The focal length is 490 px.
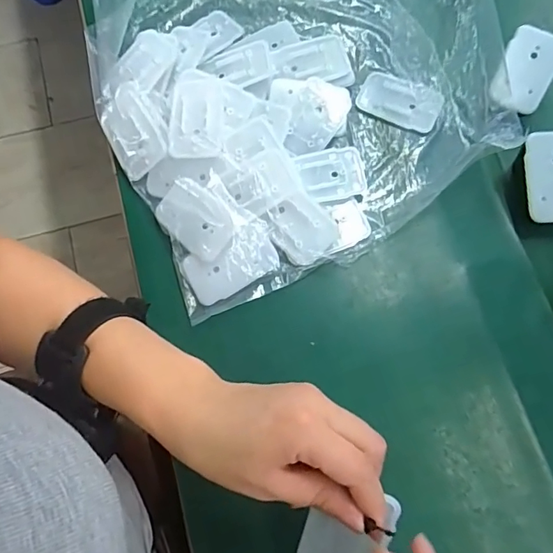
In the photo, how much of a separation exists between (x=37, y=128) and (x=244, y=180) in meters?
1.051

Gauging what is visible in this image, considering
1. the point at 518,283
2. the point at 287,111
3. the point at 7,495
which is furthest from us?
the point at 287,111

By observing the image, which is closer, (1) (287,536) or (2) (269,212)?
(1) (287,536)

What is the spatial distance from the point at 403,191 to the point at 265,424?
0.233m

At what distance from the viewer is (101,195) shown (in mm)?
1165

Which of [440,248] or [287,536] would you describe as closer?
[287,536]

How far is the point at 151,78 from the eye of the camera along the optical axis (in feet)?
1.358

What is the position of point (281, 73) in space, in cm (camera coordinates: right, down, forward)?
(0.5, -17.2, 41.6)

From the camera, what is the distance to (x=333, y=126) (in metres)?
0.410

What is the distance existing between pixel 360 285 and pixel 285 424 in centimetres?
16.0

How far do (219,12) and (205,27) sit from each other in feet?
0.079

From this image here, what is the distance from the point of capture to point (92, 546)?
0.214 metres

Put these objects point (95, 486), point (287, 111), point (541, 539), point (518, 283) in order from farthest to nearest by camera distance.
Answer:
point (287, 111), point (518, 283), point (541, 539), point (95, 486)

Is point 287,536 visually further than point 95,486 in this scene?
Yes

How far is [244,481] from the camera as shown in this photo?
0.254 m

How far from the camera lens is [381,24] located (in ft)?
1.461

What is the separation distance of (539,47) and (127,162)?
13.59 inches

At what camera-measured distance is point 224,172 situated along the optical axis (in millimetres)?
384

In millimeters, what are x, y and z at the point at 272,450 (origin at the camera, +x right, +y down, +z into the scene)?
(-2, 87, 245)

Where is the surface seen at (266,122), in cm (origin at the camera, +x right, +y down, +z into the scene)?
(-0.8, -12.5, 39.7)

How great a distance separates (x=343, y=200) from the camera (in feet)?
1.283

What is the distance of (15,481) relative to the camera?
0.664ft

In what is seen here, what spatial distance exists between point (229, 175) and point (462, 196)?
189mm
